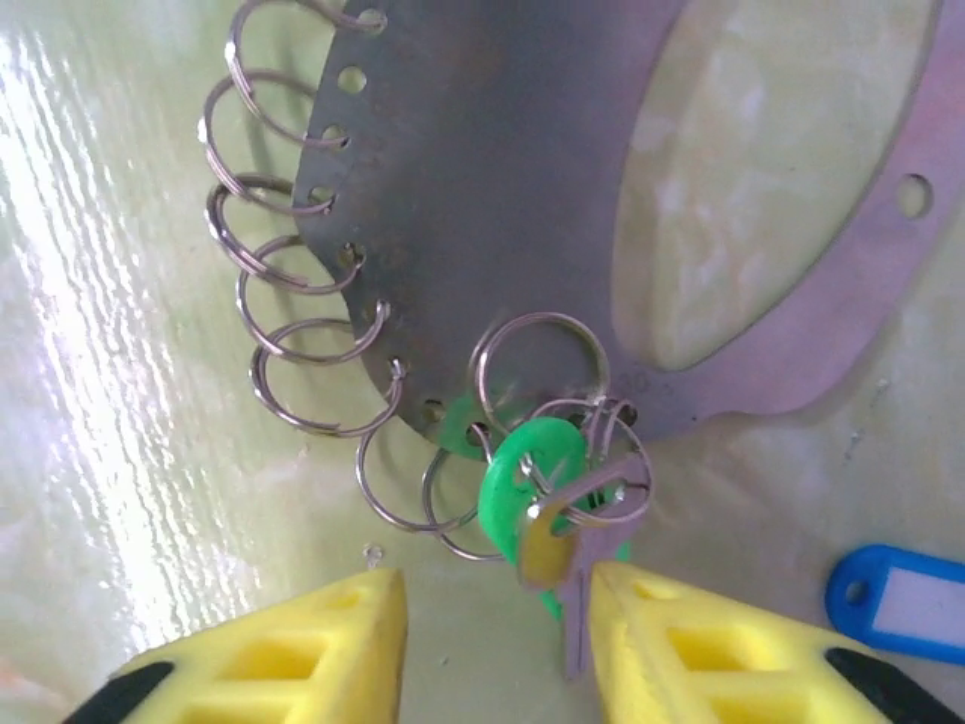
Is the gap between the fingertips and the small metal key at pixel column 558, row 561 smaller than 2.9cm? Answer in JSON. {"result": true}
